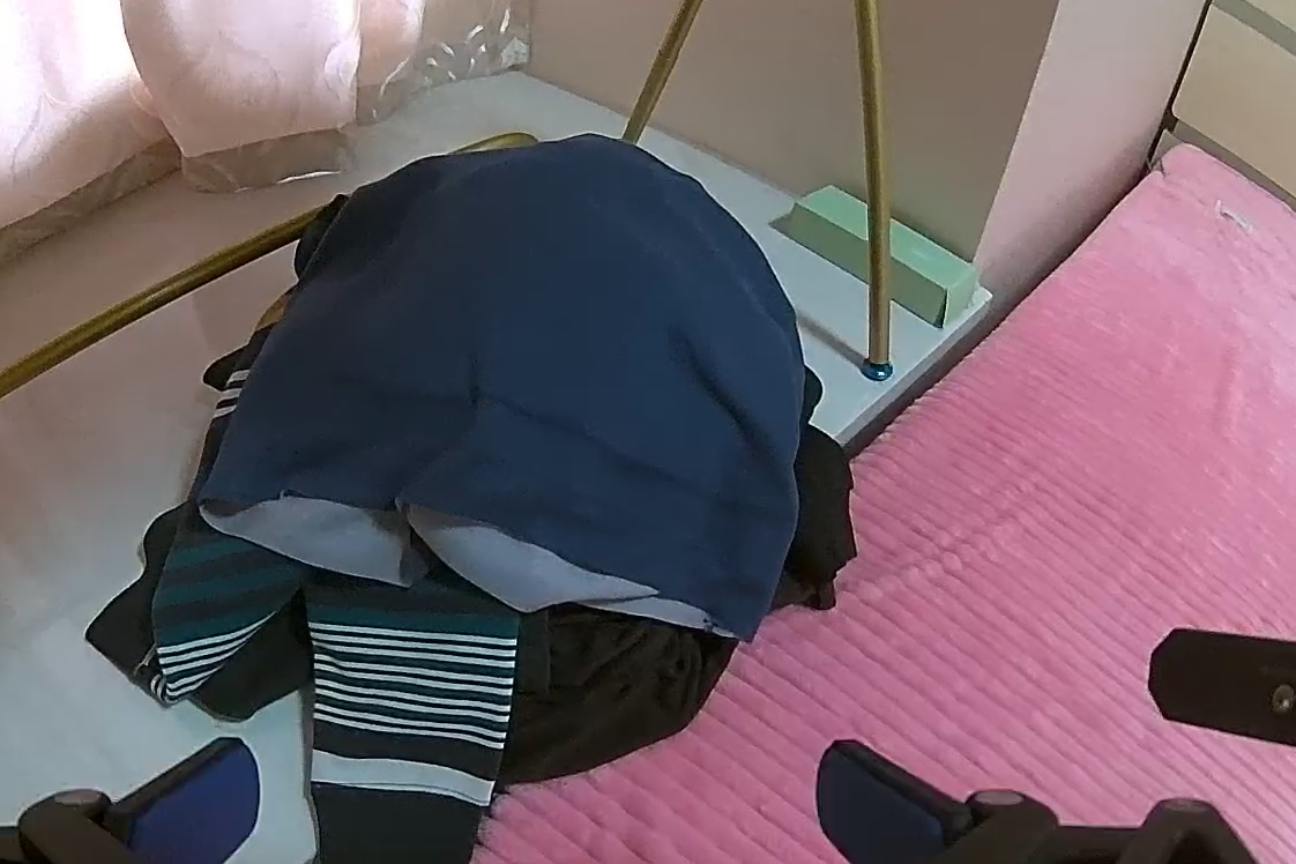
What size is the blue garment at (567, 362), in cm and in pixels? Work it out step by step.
Physical size ≈ 30.1 cm
Opposite edges: (288, 298), (801, 416)
Size in pixels = √((801 − 288)² + (416 − 298)²) = 526 px
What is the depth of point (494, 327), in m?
0.424
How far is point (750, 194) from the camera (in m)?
0.759
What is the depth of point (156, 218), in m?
0.763
